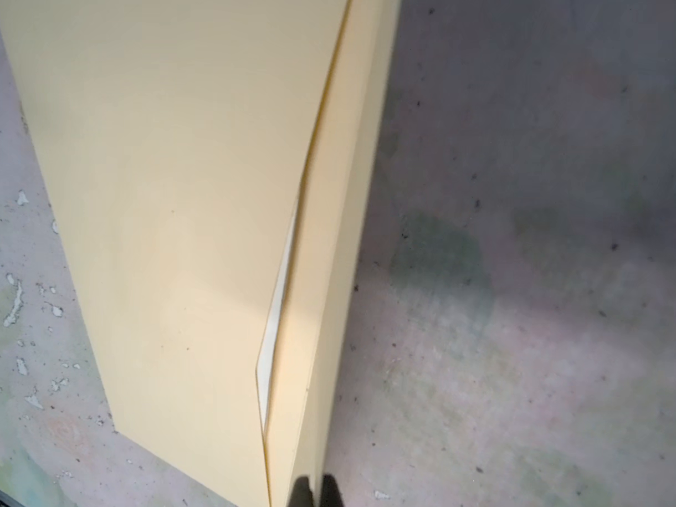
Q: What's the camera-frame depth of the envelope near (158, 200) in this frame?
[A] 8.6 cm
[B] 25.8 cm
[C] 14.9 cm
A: [C]
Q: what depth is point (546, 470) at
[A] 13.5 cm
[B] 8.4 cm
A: [A]
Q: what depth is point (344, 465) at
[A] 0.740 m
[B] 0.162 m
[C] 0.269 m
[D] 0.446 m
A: [B]
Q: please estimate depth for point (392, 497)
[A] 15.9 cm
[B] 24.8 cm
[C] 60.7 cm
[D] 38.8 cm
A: [A]
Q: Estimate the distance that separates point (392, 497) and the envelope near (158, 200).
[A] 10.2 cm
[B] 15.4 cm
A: [B]
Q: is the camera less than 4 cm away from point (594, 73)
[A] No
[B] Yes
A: [A]
